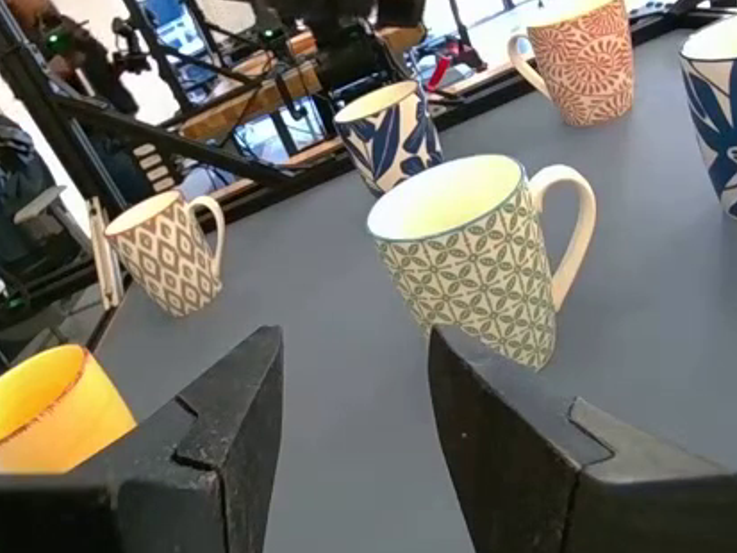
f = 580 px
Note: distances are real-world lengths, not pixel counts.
Query: I'd like to know the distance between the point at x=159, y=216 and the point at x=49, y=115.
Result: 0.348m
Query: What depth does the camera see the point at x=650, y=266 at?
Result: 0.362m
Query: does the camera sit more than 0.91m from the point at x=405, y=316
Return a boolean.
Result: false
Query: Given 0.3m, is the point at x=49, y=115 nearer the camera than that? Return a boolean.
Result: false
